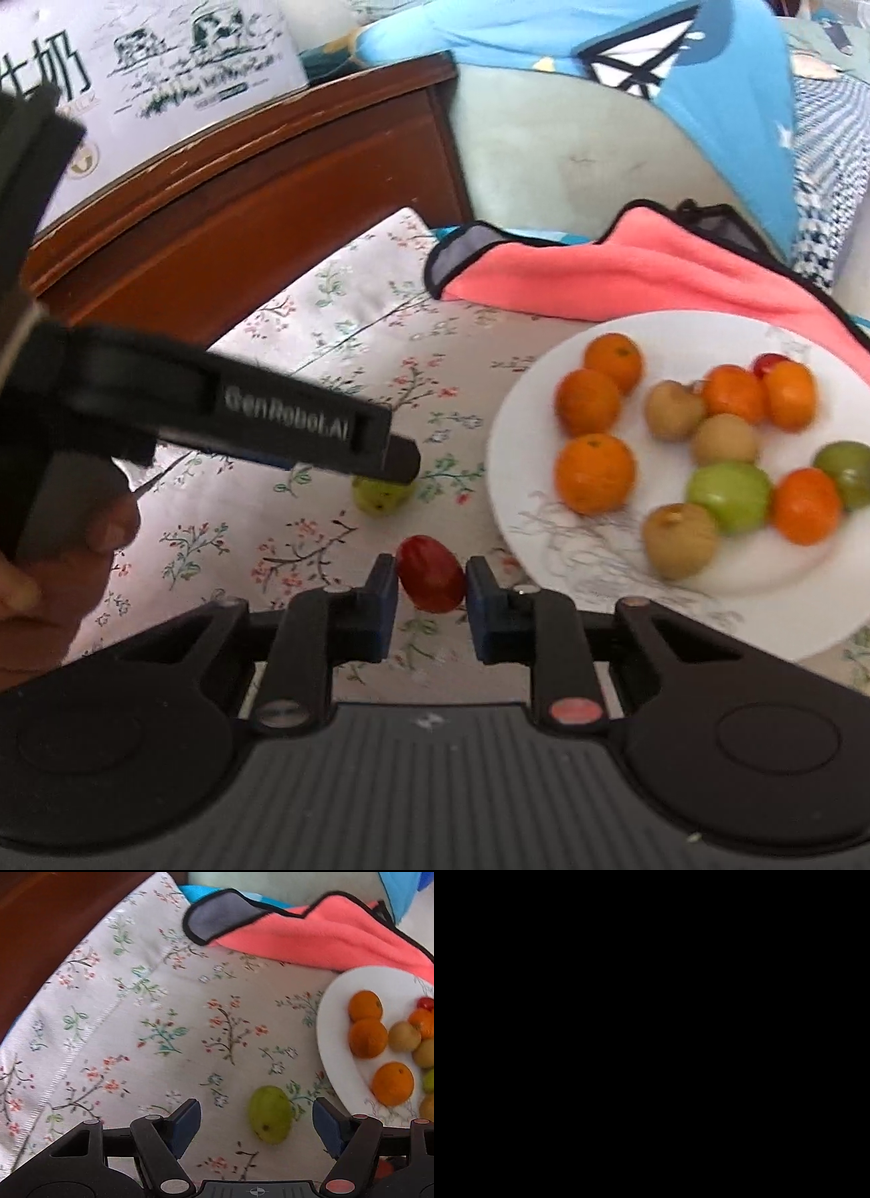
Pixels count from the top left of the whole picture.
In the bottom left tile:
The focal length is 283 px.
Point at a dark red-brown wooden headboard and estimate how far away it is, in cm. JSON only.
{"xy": [50, 873], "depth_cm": 14.3}
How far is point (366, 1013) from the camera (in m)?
0.22
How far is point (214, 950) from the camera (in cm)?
27.7
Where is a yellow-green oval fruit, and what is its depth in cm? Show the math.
Pixel: (270, 1114)
Opposite edges: (264, 1141), (276, 1087)
Span in the image = sqrt((276 - 264)^2 + (1141 - 1087)^2) = 55 px
Real span: about 3.5 cm
Distance from the camera = focal length * real span / span in the image = 283 * 3.5 / 55 = 18.0 cm
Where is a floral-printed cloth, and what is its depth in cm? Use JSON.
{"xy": [167, 1017], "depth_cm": 22.2}
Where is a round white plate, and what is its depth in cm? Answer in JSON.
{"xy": [333, 1017], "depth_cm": 23.1}
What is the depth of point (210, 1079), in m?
0.20
